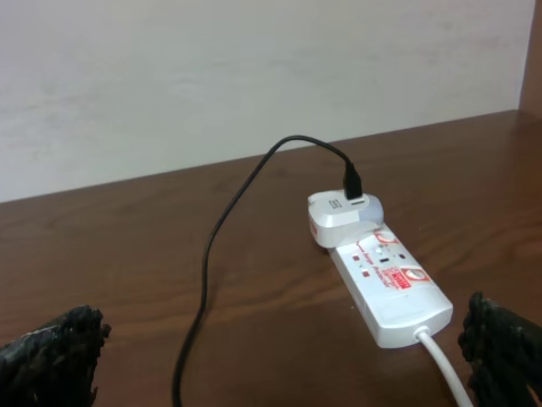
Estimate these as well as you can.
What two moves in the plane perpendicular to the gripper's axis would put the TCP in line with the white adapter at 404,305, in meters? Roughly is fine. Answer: It's 0.10 m to the right and 0.12 m down in the gripper's frame.
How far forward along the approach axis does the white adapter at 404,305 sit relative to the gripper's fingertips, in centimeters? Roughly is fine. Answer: 15 cm along the approach axis.
